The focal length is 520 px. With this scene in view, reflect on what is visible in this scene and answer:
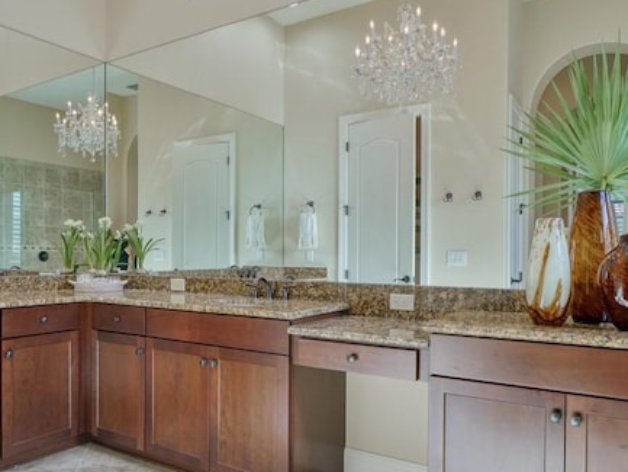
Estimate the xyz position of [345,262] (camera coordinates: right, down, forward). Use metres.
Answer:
(0.16, 0.14, 2.64)

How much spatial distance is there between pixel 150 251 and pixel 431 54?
221 cm

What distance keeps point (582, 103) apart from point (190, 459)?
7.49 feet

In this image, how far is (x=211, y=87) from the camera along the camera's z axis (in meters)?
3.55

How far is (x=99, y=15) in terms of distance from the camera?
145 inches

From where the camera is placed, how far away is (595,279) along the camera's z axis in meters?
1.77

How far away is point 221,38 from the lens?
338 cm

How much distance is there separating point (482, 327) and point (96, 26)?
3.36 metres

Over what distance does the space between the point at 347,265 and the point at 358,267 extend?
0.07 metres

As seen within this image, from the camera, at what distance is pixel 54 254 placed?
3.39 m

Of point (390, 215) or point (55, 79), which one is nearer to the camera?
point (390, 215)

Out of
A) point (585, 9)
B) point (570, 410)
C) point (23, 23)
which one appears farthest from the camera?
point (23, 23)

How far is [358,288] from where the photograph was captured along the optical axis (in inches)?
101

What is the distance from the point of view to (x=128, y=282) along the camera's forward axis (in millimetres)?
3515

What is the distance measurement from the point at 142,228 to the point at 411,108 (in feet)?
6.69

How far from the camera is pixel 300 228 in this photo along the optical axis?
296cm

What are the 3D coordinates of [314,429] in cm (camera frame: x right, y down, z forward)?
(0, 89, 234)

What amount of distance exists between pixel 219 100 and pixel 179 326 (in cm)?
171

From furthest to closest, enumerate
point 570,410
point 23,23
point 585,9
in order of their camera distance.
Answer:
point 23,23, point 585,9, point 570,410

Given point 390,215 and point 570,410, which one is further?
point 390,215

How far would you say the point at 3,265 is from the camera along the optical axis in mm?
3127

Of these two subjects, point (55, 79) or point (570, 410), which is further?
point (55, 79)

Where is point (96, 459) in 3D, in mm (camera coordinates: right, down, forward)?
(-1191, 1223, 2739)
